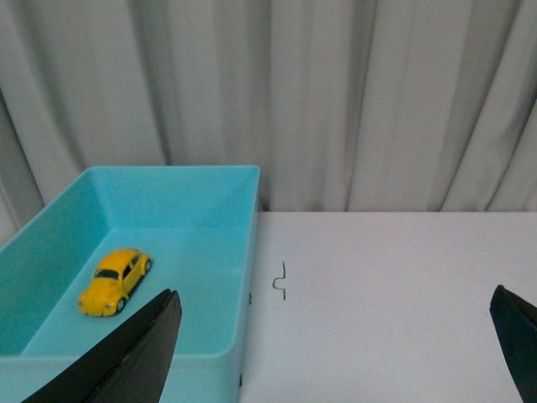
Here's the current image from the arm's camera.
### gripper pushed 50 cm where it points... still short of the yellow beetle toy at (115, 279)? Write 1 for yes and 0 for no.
0

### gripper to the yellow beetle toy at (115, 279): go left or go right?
left

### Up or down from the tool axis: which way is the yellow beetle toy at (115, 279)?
down

